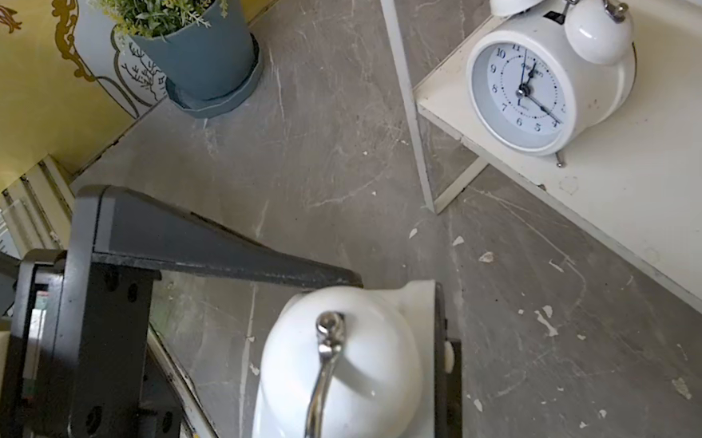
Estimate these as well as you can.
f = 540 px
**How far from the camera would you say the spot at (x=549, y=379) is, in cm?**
45.5 cm

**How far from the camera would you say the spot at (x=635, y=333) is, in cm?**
45.8 cm

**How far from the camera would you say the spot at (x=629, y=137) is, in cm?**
35.5 cm

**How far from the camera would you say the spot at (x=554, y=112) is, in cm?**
33.1 cm

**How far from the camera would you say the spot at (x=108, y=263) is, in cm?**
15.3 cm

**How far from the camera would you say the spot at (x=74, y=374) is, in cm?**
13.9 cm

